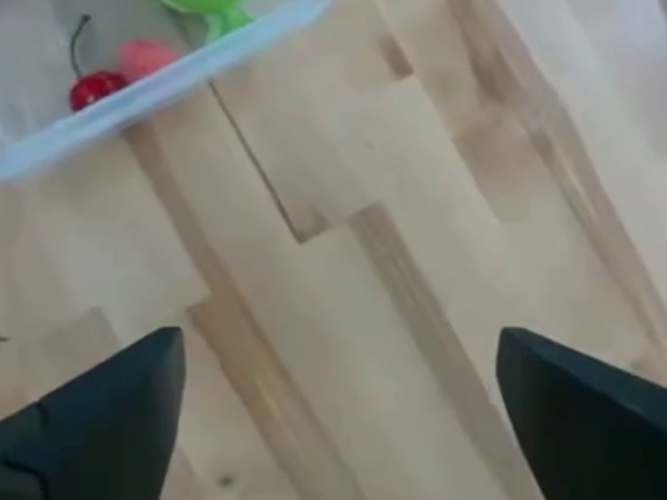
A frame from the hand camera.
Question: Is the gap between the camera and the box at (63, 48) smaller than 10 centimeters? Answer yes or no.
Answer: No.

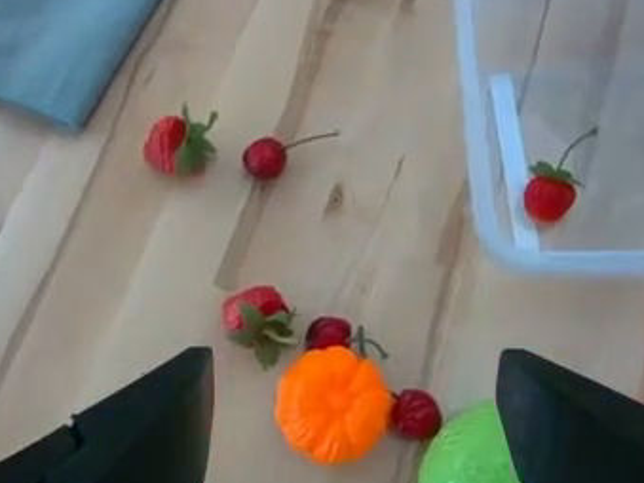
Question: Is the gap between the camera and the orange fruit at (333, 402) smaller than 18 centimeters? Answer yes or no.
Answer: No.

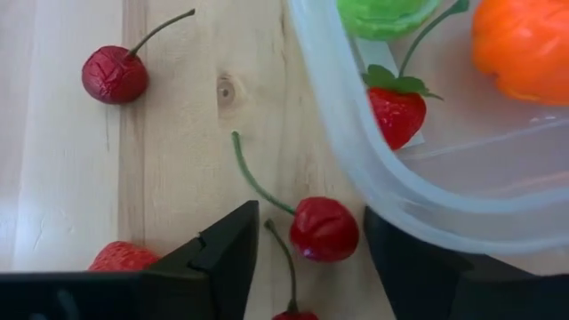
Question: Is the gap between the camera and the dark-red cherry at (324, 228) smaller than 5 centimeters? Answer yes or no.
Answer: No.

